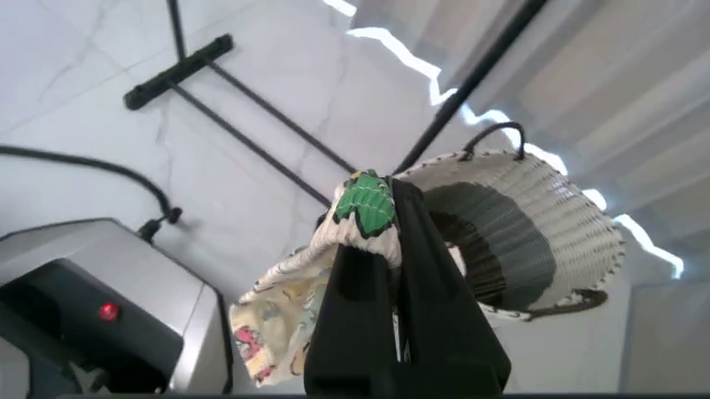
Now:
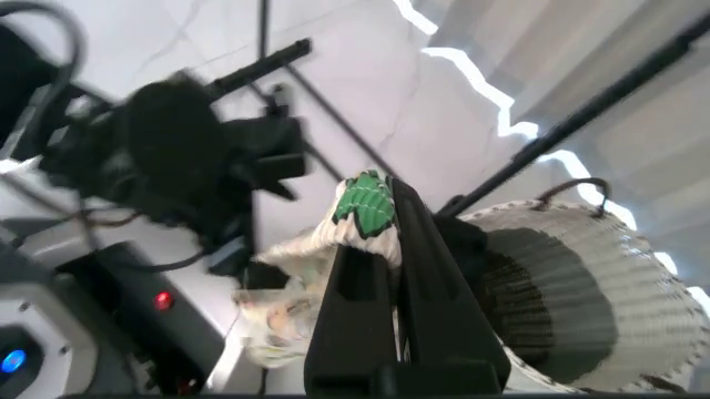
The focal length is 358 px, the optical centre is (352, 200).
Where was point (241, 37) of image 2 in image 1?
[157, 41]
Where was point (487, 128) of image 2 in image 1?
[420, 99]
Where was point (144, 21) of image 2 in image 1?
[46, 35]
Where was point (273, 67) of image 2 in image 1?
[196, 67]
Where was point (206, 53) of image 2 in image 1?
[122, 61]
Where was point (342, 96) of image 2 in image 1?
[272, 88]
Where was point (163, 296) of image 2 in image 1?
[108, 306]
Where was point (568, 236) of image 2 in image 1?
[500, 183]
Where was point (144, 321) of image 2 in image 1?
[93, 336]
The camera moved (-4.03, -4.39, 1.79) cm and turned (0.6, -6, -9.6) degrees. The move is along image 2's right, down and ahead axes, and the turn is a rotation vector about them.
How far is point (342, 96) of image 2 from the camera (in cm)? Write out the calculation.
Match in image 1: (272, 88)
Lens distortion: small
With the camera's turn undone = (272, 88) rotated by (-0.6, 6, 9.6) degrees = (330, 85)
Disparity in x = 330 − 342 = -12 px
Pixels from centre = 330 − 352 = -22 px
Depth = (focal length × move right − pixels from centre × move ahead) / disparity = (358 × (-4.03) − (-22) × 1.79) / (-12) = (-1442.74 − (-39.38)) / (-12) = -1403.36 / (-12) = 116.9 cm
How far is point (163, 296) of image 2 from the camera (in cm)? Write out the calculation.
Match in image 1: (108, 306)
Lens distortion: small
With the camera's turn undone = (108, 306) rotated by (-0.6, 6, 9.6) degrees = (146, 267)
Disparity in y = 267 − 296 = -29 px
Pixels from centre = 267 − 200 = 67 px
Depth = (focal length × move down − pixels from centre × move ahead) / disparity = (358 × (-4.39) − 67 × 1.79) / (-29) = (-1571.62 − 119.93) / (-29) = -1691.55 / (-29) = 58.3 cm
